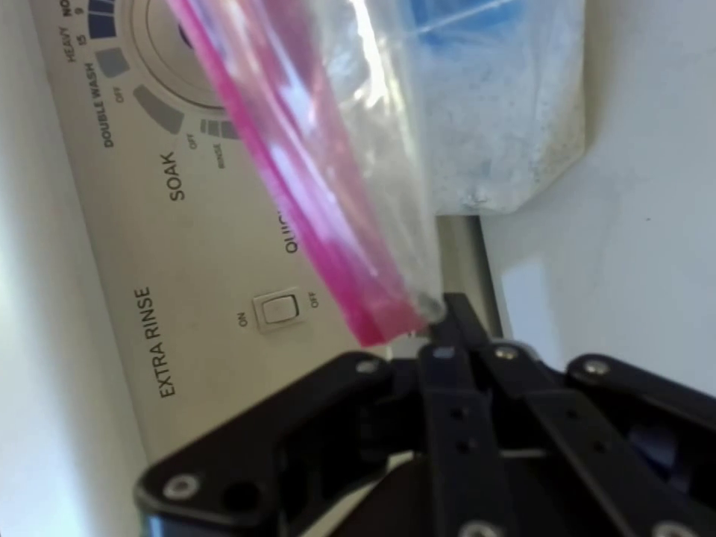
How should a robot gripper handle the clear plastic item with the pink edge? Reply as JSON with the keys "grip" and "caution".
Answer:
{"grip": "pinch the pink edge firmly but gently", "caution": "move slowly so the thin plastic does not tear or slip"}
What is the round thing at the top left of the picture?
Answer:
It is a control dial on the machine's panel.
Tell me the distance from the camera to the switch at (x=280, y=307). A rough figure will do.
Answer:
24 cm
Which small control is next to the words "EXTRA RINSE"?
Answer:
A small on/off rocker switch is next to the words "EXTRA RINSE".
